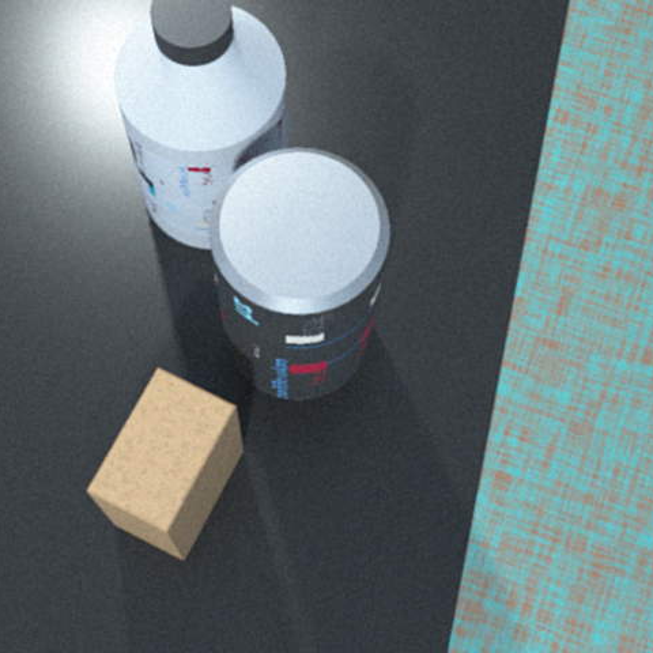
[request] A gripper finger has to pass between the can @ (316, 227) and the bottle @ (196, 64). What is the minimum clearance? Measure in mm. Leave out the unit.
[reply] 18
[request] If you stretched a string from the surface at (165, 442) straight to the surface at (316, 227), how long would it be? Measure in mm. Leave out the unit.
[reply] 100
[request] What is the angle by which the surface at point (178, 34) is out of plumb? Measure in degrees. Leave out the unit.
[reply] 90
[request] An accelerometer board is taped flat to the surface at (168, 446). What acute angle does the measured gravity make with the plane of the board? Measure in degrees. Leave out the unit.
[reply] 90
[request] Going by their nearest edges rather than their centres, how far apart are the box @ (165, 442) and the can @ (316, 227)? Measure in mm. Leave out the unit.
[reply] 27
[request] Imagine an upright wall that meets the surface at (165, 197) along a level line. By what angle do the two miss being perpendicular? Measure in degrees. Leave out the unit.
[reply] 90
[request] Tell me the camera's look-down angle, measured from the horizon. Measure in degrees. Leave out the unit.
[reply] 71
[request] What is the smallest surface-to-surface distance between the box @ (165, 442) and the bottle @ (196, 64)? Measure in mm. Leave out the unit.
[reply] 82
